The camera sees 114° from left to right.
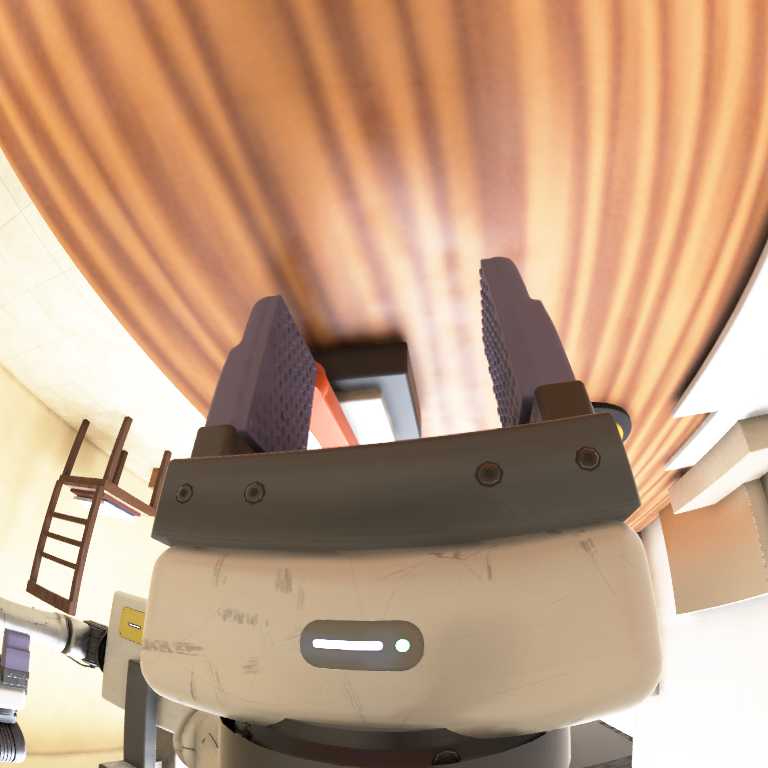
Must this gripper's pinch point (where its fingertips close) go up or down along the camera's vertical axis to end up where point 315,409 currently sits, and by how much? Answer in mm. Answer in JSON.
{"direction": "down", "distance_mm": 35}

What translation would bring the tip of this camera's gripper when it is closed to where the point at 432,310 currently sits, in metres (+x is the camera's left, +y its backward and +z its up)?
(-0.022, -0.054, 0.013)

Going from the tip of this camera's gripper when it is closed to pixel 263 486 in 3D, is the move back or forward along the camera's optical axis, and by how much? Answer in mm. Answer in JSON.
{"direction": "back", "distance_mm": 60}

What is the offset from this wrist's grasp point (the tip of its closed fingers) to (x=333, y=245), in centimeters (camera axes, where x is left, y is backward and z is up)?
(2.3, -2.5, 3.6)

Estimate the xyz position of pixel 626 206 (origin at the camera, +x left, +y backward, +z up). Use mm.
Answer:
(-102, -127, 75)

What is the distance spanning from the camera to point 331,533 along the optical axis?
6.1 centimetres

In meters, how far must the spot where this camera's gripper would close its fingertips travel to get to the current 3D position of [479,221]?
0.058

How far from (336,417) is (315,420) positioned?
0.42 inches

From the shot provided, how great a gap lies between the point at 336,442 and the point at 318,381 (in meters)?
0.060

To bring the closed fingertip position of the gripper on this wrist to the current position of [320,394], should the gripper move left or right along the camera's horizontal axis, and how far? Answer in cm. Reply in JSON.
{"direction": "left", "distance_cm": 2.8}

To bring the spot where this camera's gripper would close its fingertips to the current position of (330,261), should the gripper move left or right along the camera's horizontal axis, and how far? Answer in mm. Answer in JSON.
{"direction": "left", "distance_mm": 25}

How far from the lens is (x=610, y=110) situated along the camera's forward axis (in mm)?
96

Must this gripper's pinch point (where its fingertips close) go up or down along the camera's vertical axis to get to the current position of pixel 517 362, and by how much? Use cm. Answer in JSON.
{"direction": "down", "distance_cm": 1.8}

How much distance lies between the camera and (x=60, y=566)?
74.97 inches

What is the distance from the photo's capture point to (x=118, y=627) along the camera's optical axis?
56.4cm

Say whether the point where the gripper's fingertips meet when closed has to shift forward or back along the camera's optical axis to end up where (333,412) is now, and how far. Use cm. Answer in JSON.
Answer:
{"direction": "forward", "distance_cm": 5.4}

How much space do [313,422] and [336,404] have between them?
15mm

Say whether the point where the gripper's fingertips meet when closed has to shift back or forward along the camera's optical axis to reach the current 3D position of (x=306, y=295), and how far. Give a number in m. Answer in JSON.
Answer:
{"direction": "forward", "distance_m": 0.048}

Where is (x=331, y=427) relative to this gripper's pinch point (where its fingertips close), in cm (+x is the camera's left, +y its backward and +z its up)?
(2.8, -6.3, -4.4)

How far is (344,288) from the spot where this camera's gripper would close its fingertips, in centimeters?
5.3
